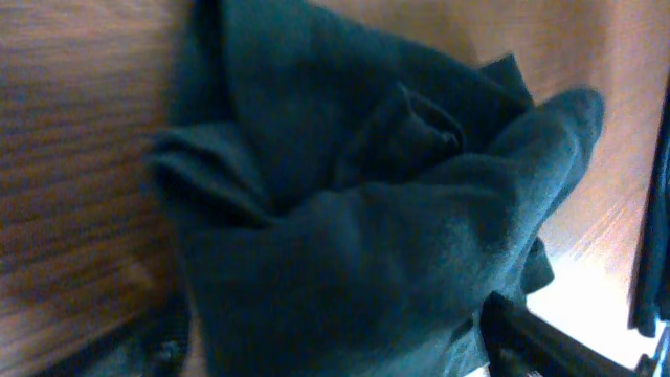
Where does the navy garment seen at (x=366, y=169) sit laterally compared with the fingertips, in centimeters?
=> 1.2 cm right
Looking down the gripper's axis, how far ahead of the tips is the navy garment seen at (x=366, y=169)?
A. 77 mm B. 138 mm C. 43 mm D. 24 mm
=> C
